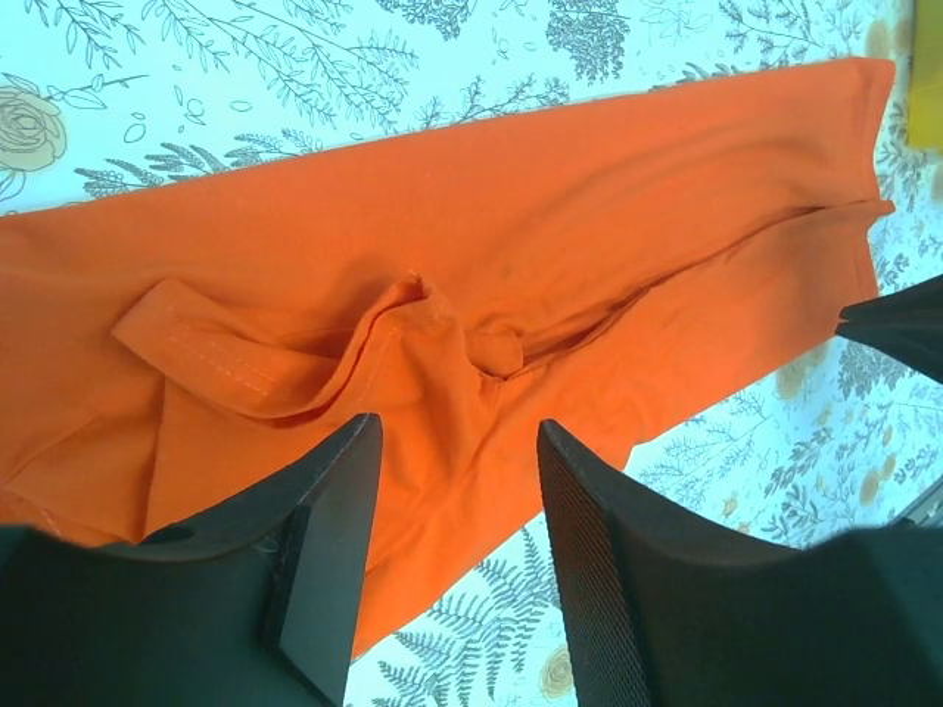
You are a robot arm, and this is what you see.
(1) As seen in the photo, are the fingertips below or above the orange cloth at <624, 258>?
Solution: below
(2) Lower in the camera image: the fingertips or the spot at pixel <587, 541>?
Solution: the spot at pixel <587, 541>
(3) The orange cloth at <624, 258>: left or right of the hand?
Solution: right
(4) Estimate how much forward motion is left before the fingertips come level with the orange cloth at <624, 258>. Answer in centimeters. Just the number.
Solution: 17.4
